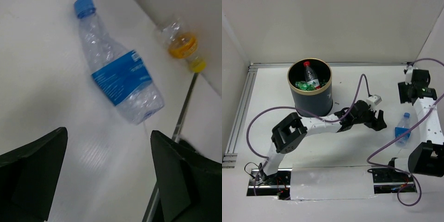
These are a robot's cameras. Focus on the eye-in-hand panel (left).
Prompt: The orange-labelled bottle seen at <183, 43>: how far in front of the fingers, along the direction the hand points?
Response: 277 millimeters

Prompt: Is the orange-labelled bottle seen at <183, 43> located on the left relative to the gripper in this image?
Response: no

